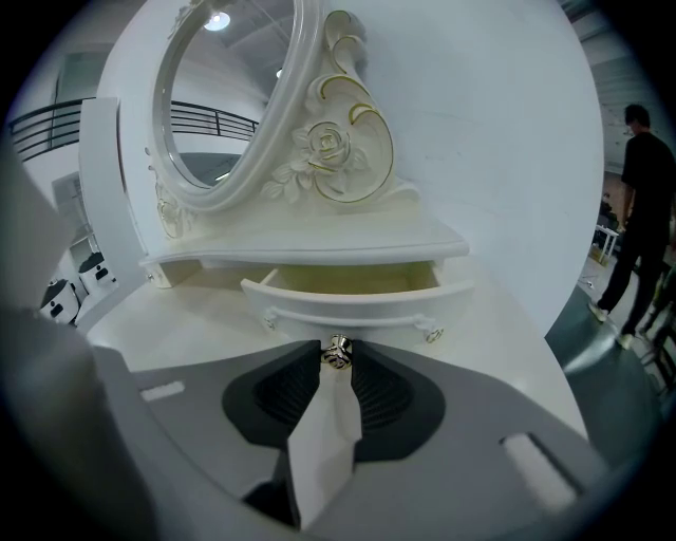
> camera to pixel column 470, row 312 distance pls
6.1 in.
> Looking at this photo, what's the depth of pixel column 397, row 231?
5.5 in.
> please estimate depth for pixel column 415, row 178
8.4 in.
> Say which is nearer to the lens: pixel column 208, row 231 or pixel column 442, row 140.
Pixel column 442, row 140.
